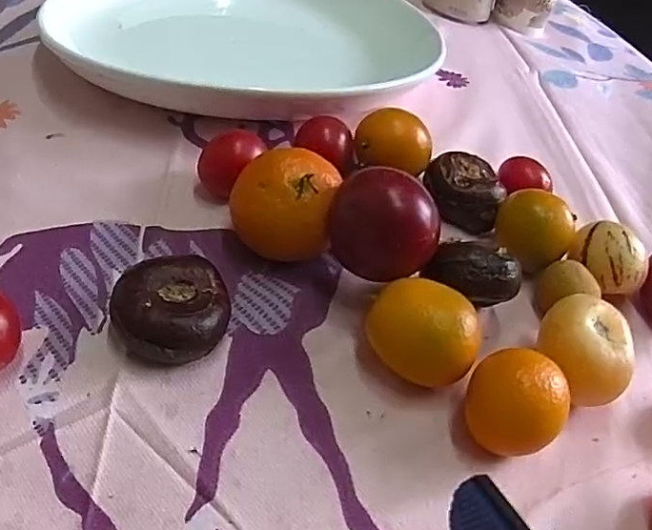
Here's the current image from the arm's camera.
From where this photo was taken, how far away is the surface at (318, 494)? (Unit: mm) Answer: ~169 mm.
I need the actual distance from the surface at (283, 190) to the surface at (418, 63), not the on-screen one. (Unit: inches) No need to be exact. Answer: ~7 in.
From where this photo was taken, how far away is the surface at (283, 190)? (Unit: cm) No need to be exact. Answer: ~21 cm.
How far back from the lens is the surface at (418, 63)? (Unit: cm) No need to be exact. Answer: ~35 cm.
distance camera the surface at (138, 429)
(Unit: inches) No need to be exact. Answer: ~7 in.
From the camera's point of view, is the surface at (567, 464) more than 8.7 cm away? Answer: Yes.
